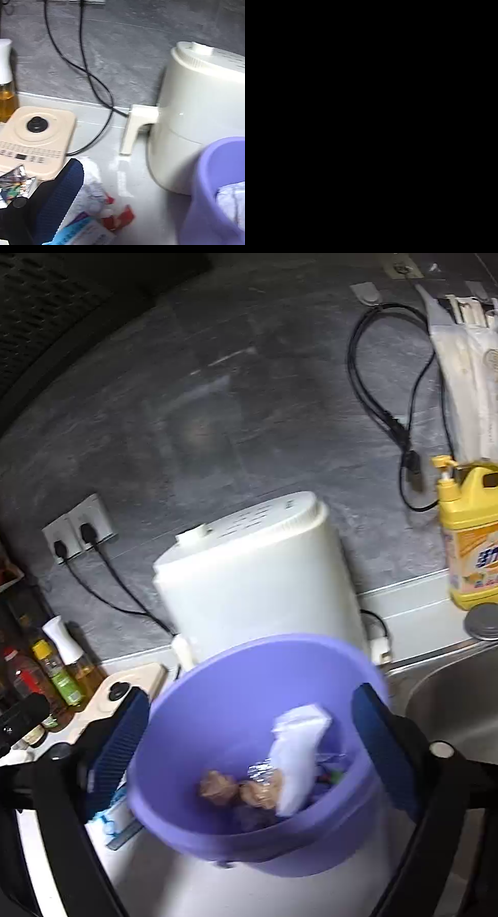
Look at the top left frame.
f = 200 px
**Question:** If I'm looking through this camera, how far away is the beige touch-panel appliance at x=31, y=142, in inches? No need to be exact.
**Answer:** 16 inches from the camera.

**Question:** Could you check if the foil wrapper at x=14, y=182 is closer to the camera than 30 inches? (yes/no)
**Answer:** Yes

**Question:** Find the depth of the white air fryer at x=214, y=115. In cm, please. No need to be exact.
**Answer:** Close to 27 centimetres.

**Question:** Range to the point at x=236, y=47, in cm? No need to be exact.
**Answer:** That's 42 centimetres.

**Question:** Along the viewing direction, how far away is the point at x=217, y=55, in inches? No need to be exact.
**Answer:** Maybe 12 inches.

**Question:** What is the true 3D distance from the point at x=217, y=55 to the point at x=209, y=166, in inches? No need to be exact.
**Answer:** Straight line: 8 inches.

